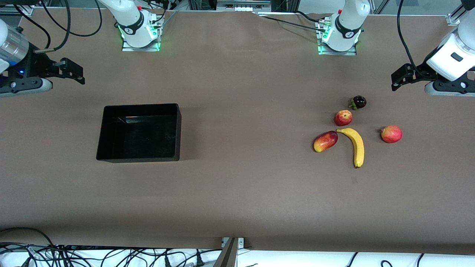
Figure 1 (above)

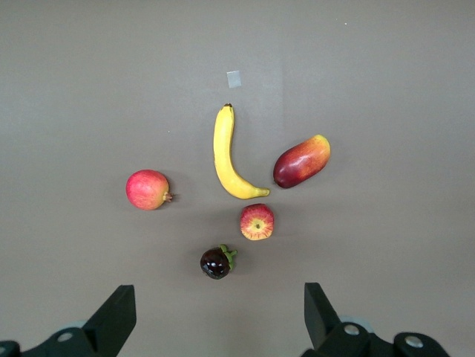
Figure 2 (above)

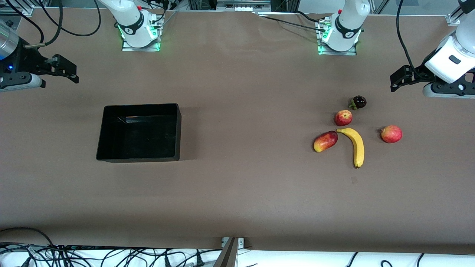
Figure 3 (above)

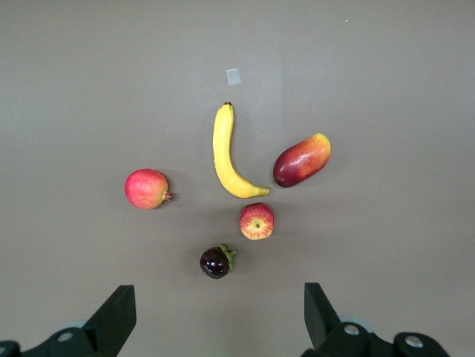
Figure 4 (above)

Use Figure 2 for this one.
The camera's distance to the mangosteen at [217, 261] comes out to 55 cm.
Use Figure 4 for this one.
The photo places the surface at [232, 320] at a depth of 62 cm.
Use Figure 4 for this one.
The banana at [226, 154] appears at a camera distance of 54 cm.
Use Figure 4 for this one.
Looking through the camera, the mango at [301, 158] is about 51 cm away.
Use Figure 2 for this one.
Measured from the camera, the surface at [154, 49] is 55 cm away.
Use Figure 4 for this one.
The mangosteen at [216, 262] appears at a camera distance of 54 cm.
